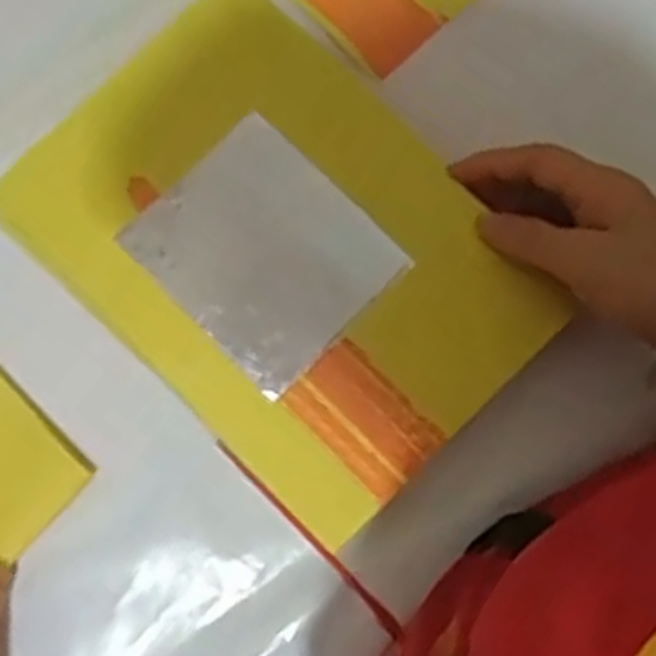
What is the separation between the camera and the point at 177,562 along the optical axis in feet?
1.537

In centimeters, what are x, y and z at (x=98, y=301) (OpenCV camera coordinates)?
(-10.4, -1.2, 45.3)

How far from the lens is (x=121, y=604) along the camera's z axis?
458mm

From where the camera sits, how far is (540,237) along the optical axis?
0.446 meters

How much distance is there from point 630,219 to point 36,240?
0.264 metres

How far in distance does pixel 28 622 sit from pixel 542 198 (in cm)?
30.0

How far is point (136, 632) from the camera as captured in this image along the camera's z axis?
455 millimetres

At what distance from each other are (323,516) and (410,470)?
4.3 cm

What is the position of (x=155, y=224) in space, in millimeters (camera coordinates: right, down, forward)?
(-77, -47, 450)

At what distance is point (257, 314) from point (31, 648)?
182mm

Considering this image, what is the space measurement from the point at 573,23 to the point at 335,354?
210mm

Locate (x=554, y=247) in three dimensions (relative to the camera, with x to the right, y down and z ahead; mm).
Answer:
(97, -35, 441)

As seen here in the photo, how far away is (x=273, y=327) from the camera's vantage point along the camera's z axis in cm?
45.1

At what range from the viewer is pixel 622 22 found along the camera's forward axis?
52.0 centimetres

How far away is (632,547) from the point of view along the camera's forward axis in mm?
280

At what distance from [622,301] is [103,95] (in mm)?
254

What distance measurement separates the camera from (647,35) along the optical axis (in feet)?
1.709

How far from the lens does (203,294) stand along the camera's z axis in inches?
17.67
